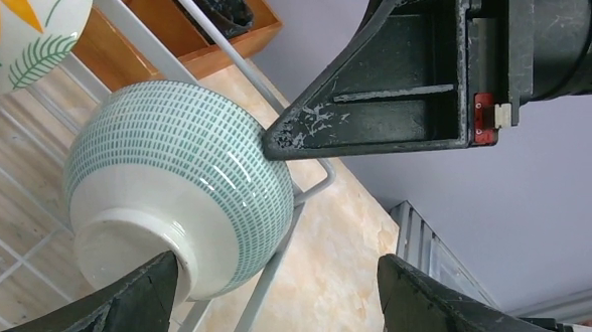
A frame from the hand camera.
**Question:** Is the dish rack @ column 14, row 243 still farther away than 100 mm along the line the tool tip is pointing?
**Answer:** no

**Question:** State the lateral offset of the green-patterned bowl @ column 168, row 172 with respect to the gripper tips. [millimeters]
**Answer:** 41 mm left

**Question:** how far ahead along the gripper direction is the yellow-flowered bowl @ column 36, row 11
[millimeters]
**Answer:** 94 mm

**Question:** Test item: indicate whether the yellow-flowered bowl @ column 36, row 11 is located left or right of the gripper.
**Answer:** left

